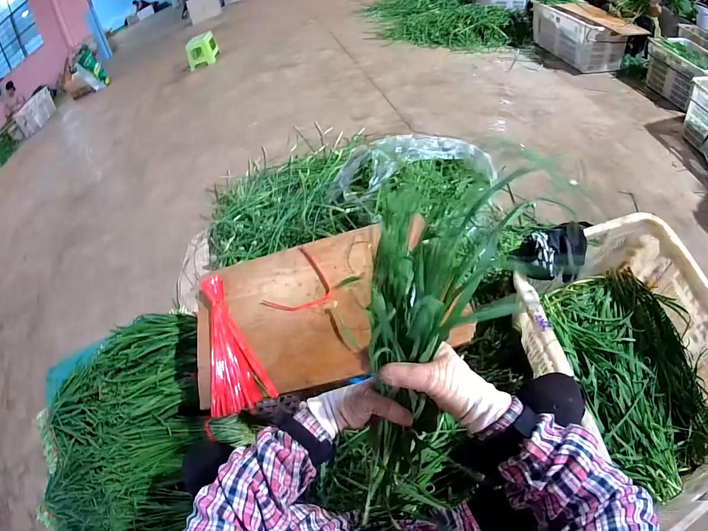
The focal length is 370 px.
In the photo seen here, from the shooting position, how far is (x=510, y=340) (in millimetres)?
878

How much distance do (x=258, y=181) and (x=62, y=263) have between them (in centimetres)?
114.8

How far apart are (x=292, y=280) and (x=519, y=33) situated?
2.513 m

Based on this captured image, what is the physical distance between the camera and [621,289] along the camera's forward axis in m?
0.771

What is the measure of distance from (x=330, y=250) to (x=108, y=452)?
31.90 inches

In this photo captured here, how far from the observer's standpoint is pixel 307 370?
71.3 centimetres

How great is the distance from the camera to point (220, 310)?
0.800m

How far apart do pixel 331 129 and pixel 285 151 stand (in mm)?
250

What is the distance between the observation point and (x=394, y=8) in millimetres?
2701

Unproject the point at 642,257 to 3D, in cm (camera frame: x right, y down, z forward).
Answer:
(76.7, -1.1, 76.3)

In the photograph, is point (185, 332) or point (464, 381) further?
point (185, 332)

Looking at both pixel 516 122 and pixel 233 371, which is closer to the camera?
pixel 233 371

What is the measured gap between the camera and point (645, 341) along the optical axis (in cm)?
68.6

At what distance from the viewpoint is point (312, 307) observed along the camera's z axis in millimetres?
782

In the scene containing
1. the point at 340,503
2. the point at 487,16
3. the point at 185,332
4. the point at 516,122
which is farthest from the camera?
the point at 487,16

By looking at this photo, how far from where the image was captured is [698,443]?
487 mm

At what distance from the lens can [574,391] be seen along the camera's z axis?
0.449 m

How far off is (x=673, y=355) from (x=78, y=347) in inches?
74.16

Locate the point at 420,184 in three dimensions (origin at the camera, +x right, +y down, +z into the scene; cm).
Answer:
(19.0, -23.6, 103.7)

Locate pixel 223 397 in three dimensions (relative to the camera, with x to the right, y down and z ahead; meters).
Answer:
(-0.268, 0.267, 0.678)

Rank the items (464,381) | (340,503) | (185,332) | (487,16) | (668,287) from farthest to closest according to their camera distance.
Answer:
(487,16), (185,332), (668,287), (340,503), (464,381)

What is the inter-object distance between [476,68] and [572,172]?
1.046 metres

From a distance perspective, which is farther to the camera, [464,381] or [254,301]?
[254,301]
